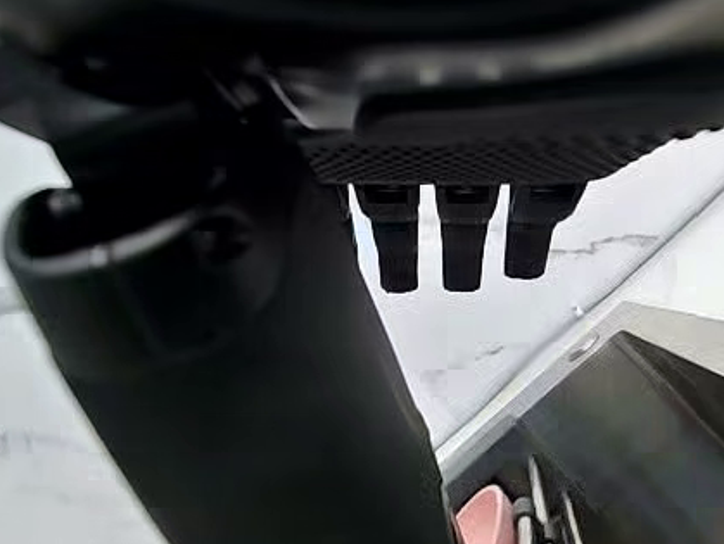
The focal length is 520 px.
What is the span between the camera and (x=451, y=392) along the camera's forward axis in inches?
20.02

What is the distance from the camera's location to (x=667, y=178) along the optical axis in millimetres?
457

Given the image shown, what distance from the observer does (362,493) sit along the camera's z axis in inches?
2.41

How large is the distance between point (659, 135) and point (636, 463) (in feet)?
0.931

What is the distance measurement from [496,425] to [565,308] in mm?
181

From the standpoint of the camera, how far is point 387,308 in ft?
1.724

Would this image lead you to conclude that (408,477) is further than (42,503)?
No

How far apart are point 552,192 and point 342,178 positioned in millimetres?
58

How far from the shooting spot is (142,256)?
0.164 ft

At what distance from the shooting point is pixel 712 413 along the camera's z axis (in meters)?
0.208

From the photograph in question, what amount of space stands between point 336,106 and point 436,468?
0.172ft

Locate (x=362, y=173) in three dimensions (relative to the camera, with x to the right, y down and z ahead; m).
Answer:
(0.000, -0.015, 0.081)

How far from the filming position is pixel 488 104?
5.7 cm

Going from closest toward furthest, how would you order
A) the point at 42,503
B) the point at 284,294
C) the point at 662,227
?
the point at 284,294 → the point at 662,227 → the point at 42,503

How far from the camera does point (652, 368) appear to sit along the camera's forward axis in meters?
0.275

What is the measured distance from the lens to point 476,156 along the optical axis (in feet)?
0.242

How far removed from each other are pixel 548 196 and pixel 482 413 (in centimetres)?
40.8

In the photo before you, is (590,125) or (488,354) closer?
(590,125)

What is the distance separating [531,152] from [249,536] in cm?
6.0

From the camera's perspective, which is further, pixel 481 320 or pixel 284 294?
pixel 481 320

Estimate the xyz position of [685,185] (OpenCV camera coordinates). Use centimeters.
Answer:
(29.2, -8.0, 45.3)

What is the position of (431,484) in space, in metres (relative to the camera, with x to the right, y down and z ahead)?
(0.010, 0.031, 0.073)

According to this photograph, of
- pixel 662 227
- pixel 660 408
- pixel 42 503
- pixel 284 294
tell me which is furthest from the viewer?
pixel 42 503
